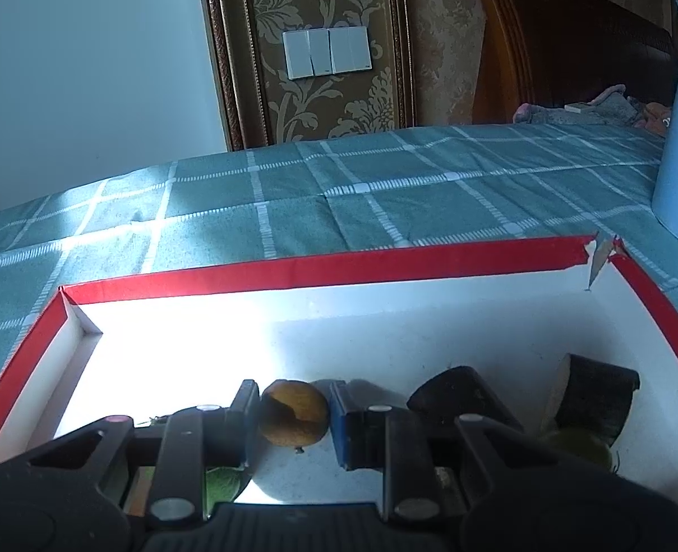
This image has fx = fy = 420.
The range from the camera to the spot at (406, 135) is 50.2 cm.
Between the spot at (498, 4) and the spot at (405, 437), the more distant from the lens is the spot at (498, 4).
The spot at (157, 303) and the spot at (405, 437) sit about 16.9 cm from each other.
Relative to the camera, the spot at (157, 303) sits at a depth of 21.0 cm.
